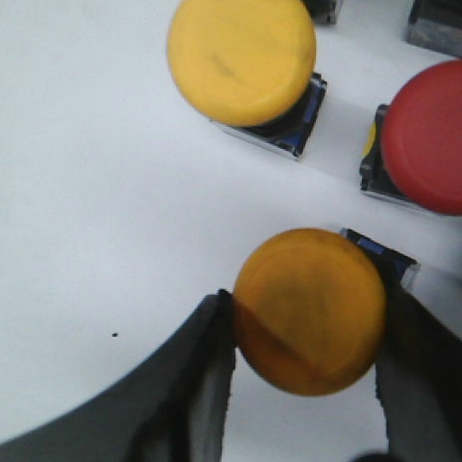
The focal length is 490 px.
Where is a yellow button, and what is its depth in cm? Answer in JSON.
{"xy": [241, 53], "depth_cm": 12.2}
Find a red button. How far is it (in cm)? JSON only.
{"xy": [460, 136], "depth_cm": 11.9}
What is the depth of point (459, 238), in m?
0.19
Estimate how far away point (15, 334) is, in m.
0.20
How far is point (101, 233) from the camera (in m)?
0.20
